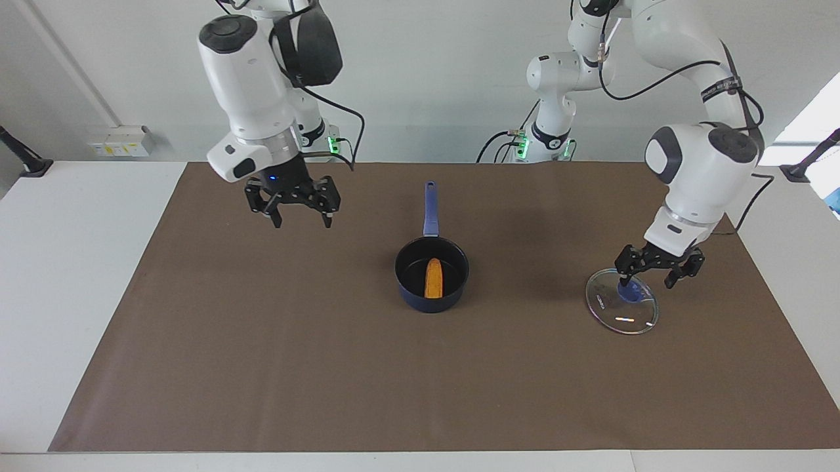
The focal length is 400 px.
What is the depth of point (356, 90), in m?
1.76
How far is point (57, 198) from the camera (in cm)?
113.6
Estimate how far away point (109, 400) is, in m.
0.82
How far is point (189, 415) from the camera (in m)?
0.81
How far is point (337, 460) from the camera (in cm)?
76.9
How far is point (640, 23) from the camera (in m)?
0.73
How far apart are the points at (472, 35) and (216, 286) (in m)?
1.28
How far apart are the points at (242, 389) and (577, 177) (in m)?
1.04
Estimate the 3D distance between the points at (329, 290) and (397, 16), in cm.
110.0
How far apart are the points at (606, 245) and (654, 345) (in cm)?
27.3
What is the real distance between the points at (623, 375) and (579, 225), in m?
0.40
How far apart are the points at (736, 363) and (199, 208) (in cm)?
138.5
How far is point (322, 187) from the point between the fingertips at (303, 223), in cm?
11.6
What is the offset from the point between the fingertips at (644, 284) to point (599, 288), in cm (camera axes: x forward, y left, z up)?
15.4, 2.5, -2.8
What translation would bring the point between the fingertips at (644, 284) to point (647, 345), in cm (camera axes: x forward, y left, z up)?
7.6, -4.8, -14.5
